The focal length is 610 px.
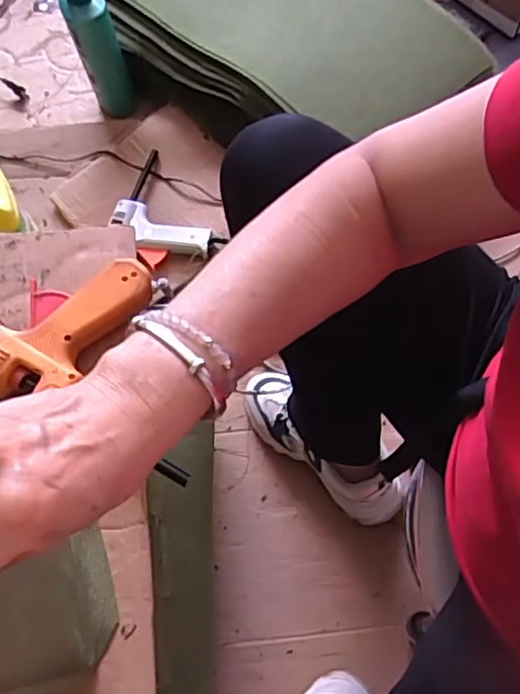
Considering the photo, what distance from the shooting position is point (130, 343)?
302mm

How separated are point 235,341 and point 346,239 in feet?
0.306

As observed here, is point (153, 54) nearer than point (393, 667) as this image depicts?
No

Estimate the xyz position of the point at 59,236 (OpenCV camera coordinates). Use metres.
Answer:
(-0.188, -0.100, 0.595)

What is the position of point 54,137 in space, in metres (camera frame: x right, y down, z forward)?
(-0.337, -0.338, 1.050)

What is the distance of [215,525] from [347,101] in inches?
24.63

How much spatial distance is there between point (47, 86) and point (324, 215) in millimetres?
955

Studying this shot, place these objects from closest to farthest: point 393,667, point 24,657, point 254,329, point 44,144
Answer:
point 254,329, point 24,657, point 393,667, point 44,144

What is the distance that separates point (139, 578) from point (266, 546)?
1.126 feet

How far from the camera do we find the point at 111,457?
258 mm

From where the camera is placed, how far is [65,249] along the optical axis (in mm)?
591

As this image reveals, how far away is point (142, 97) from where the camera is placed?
41.33 inches

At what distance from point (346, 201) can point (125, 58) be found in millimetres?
822

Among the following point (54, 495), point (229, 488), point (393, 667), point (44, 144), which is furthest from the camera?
point (44, 144)

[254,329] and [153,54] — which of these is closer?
[254,329]

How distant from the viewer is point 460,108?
0.334 metres

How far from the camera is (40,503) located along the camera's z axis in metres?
0.223

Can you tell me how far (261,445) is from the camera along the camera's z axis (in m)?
0.855

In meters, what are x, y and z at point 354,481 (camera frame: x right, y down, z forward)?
(0.117, 0.169, 0.741)

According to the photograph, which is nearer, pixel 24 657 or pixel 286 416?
pixel 24 657

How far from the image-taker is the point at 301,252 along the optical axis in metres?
0.339

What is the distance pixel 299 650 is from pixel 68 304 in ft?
1.694

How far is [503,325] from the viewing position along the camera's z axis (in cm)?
52.8
